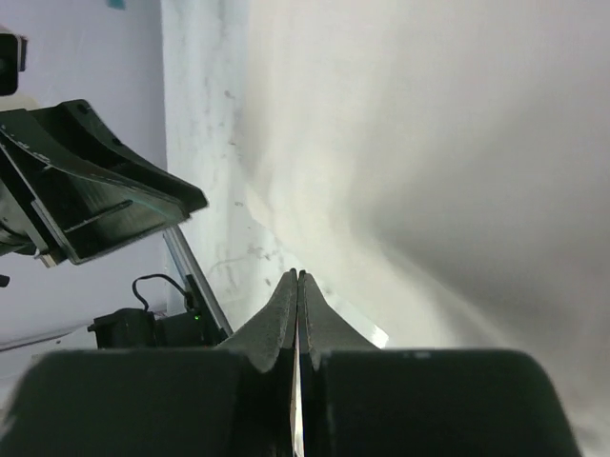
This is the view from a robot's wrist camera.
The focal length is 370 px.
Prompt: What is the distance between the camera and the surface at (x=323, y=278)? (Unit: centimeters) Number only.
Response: 26.2

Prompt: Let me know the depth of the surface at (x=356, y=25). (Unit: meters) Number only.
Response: 0.195

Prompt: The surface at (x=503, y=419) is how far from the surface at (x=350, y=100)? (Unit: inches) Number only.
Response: 7.9

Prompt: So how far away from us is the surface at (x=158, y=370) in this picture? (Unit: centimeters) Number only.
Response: 3.3

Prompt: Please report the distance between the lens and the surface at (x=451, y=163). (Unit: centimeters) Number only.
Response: 15.8

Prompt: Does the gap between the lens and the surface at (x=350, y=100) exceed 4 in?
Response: Yes

